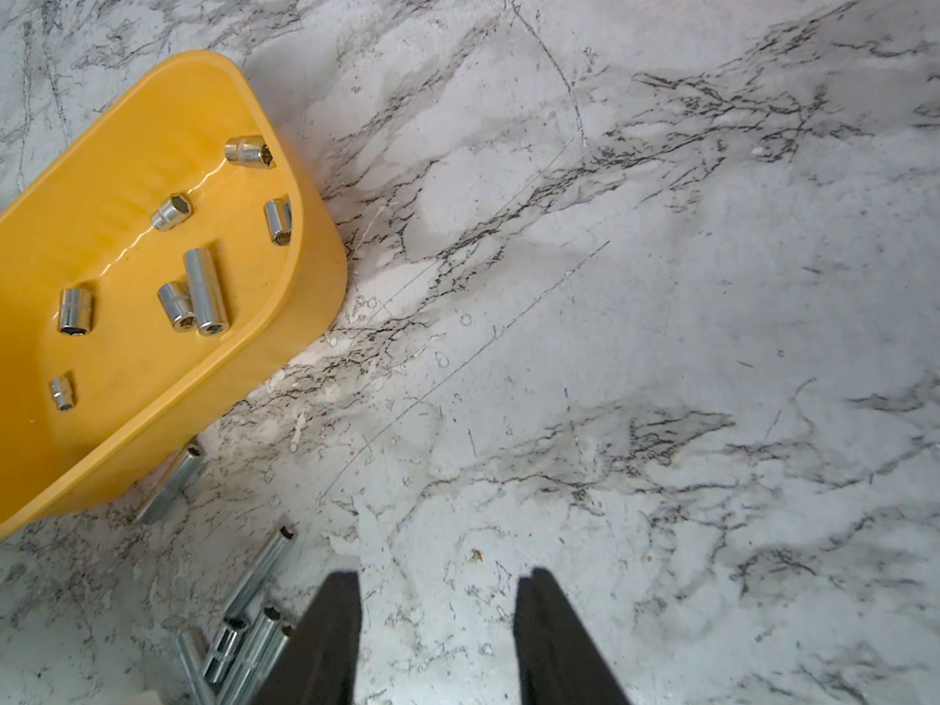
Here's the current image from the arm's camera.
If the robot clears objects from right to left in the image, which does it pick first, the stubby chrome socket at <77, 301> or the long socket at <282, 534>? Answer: The long socket.
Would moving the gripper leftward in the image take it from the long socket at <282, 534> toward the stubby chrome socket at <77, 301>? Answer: Yes.
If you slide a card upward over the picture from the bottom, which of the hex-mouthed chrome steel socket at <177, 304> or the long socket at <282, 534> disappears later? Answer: The hex-mouthed chrome steel socket.
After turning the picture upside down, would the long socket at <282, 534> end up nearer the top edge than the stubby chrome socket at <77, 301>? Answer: Yes.
